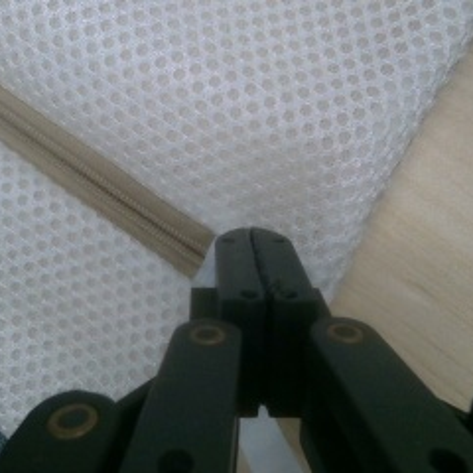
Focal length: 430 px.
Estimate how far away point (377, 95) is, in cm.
9.4
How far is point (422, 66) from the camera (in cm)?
9.4
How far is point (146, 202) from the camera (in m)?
0.101
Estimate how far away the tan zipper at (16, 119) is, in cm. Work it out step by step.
Physical span ≈ 1.0 cm
Edges: (2, 139), (27, 105)
Span in the image = sqrt((27 - 2)^2 + (139 - 105)^2) = 42 px
Distance from the camera = focal length * physical span / span in the image = 430 * 1.0 / 42 = 10.2 cm
